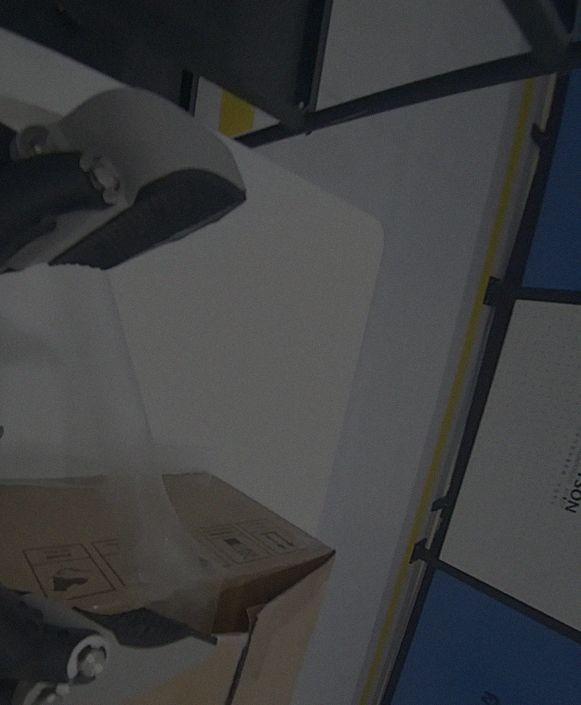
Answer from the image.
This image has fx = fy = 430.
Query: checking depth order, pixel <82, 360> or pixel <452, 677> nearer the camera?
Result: pixel <82, 360>
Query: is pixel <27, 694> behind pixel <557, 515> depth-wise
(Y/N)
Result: N
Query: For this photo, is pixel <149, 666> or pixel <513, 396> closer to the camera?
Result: pixel <149, 666>
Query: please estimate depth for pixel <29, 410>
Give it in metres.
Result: 0.280
